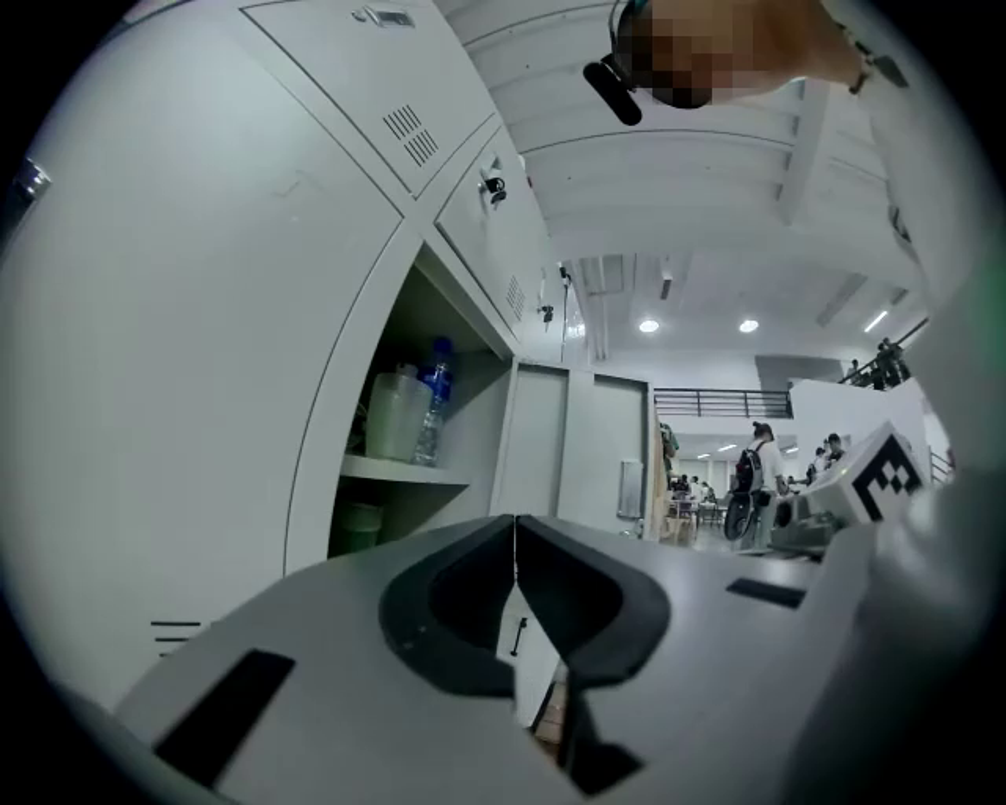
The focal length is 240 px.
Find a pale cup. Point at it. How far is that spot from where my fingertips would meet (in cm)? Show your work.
Where the fingertips would meet: pixel (522, 511), depth ≈ 11.0 cm
Pale cup: pixel (396, 417), depth ≈ 27.1 cm
Ahead = object depth - fingertip depth = 27.1 - 11.0 = 16.1 cm
Right of the fingertips ≈ -14.0 cm
Down from the fingertips ≈ -3.5 cm
Distance = sqrt(ahead^2 + right^2 + down^2) = sqrt(16.1^2 + (-14.0)^2 + (-3.5)^2) = 21.6 cm
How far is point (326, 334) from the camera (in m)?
0.13
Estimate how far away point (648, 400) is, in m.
0.38
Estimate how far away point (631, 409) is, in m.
0.39
